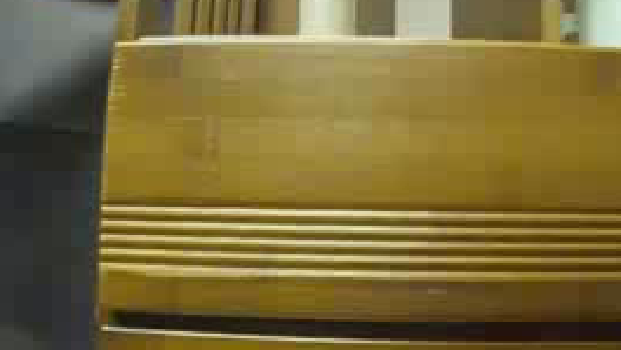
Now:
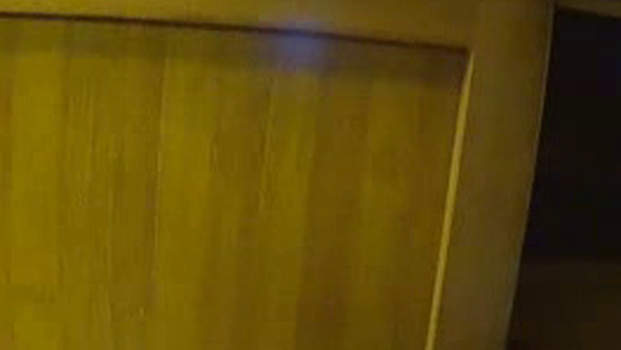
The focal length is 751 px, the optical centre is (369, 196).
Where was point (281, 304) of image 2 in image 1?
out of view
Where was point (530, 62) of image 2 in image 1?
out of view
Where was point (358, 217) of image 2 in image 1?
out of view
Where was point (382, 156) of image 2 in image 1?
out of view
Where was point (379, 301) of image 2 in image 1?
out of view
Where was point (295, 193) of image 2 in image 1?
out of view
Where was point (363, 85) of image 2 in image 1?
out of view
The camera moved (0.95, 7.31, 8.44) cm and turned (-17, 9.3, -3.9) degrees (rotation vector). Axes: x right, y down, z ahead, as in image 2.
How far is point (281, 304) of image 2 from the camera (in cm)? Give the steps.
Same point in image 1: out of view, so can't triangulate
Estimated depth: about 29.1 cm
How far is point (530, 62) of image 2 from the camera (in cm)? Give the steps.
Same point in image 1: out of view, so can't triangulate
Estimated depth: about 28.2 cm
